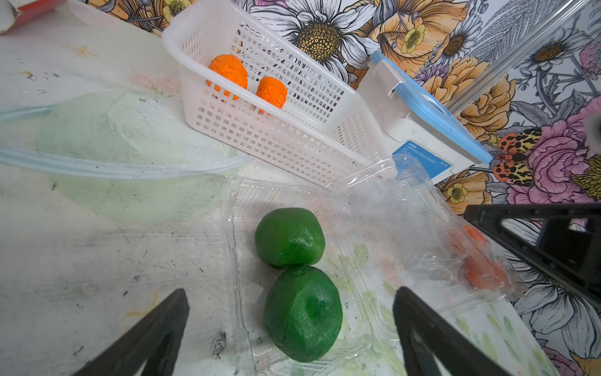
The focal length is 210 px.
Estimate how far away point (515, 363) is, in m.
0.391
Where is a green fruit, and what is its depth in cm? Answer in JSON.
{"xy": [303, 307], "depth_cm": 18.7}
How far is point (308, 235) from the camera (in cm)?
22.1
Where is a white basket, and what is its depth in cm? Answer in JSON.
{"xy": [320, 137], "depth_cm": 26.0}
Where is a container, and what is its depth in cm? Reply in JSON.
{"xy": [424, 132], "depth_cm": 42.3}
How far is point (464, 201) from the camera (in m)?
0.697
